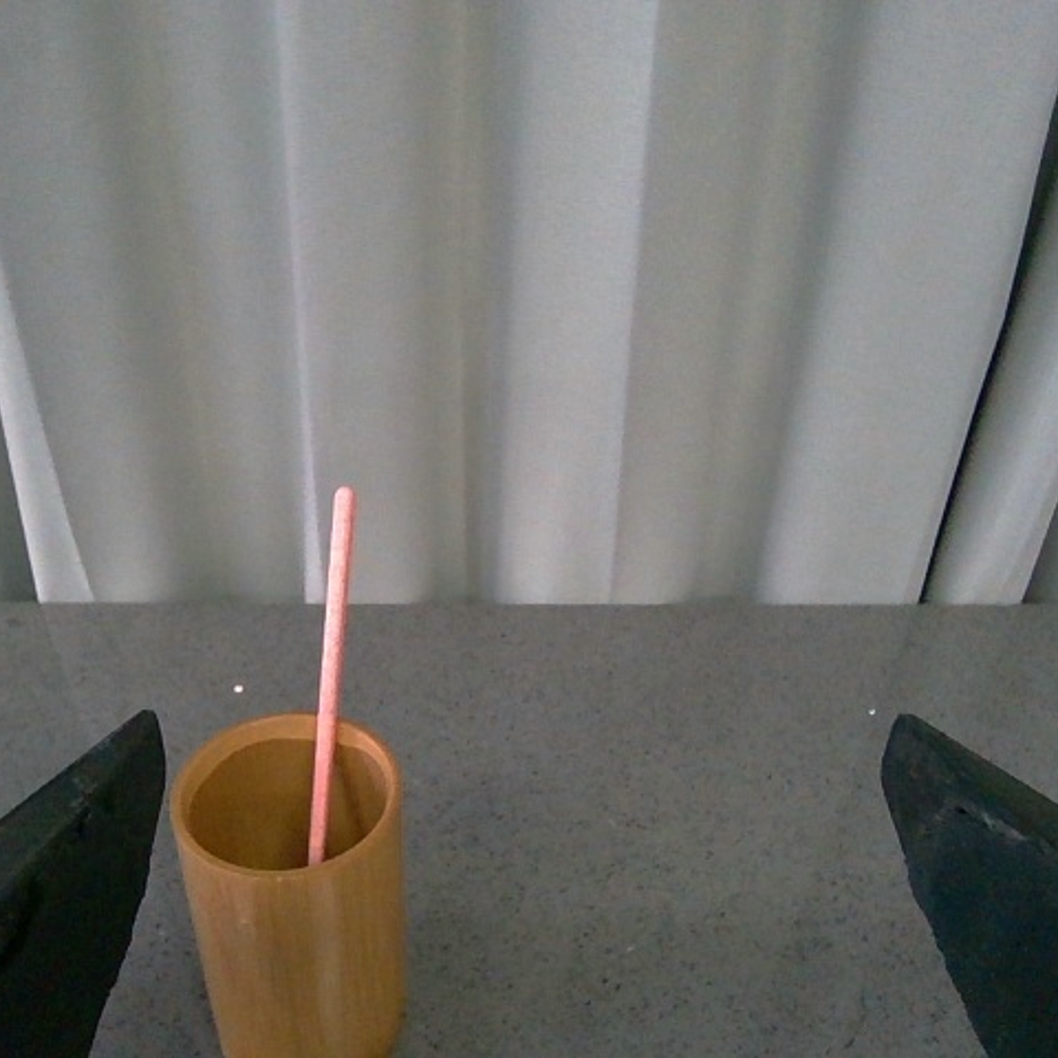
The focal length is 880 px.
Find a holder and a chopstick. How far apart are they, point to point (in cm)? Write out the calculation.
Holder: at (289, 909), depth ≈ 28.1 cm
Chopstick: at (327, 664), depth ≈ 32.1 cm
Offset in the image plane ≈ 7.4 cm
Depth offset = 32.1 - 28.1 = 4.0 cm
Straight-line distance = √(offset in the image plane² + depth offset²) = √(7.4² + 4.0²) = 8.4 cm
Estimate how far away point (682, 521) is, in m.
0.608
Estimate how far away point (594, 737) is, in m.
0.515
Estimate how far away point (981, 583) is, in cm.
62.0
